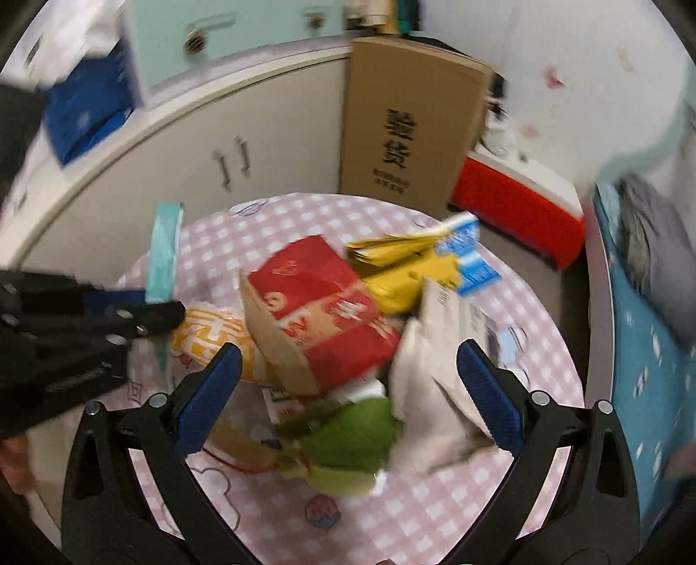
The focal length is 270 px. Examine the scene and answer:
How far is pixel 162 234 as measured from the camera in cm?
13.0

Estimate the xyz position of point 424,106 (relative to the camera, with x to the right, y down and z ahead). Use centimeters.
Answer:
(23.1, -50.0, 70.1)

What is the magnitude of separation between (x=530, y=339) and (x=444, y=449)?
0.491ft

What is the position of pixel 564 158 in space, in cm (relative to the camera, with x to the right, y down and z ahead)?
(118.8, -60.4, 103.2)

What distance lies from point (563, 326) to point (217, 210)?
151.9 cm

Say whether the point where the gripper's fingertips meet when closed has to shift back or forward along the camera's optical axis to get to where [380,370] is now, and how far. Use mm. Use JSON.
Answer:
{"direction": "forward", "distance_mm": 41}

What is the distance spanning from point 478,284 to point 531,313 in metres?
0.080

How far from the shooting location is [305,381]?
13.4 centimetres

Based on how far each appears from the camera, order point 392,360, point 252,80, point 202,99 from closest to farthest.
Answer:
point 392,360, point 202,99, point 252,80

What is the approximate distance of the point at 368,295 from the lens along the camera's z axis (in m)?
0.181

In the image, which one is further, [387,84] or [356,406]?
[387,84]

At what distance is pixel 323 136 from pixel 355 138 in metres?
0.127

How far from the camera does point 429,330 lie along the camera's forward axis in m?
0.176

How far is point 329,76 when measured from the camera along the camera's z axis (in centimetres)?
69.9

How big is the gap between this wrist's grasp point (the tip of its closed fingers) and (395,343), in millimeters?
53

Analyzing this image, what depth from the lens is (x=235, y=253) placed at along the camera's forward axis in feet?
0.875

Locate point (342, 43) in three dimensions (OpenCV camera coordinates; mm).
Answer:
(-30, -865, 765)

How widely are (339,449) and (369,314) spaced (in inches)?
3.43

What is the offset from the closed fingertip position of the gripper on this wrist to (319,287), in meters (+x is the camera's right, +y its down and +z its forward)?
(-0.021, -0.024, 0.042)

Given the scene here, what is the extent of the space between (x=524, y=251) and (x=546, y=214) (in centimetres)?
29.1

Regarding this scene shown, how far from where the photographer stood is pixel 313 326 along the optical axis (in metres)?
0.150

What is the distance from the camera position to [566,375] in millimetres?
199

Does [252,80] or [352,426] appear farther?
[252,80]

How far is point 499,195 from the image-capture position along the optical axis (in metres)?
1.104

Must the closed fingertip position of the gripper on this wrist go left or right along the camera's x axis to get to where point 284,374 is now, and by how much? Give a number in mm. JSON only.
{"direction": "left", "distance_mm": 37}

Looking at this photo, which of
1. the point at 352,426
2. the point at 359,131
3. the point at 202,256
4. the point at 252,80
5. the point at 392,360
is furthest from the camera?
the point at 359,131
